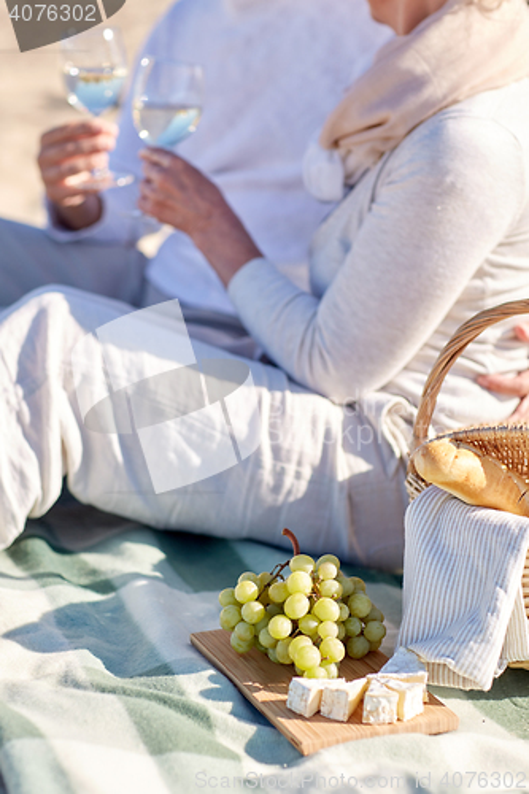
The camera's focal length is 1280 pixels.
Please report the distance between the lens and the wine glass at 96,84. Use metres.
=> About 1.72 meters from the camera.
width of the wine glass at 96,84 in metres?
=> I'd put it at 0.08 meters.
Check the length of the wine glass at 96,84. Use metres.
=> Looks like 0.21 meters.
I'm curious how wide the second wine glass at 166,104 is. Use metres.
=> 0.09 meters
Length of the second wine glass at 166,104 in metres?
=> I'd guess 0.21 meters.
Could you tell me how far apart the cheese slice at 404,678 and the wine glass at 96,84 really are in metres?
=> The distance is about 0.93 meters.
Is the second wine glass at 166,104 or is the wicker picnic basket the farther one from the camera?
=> Probably the second wine glass.
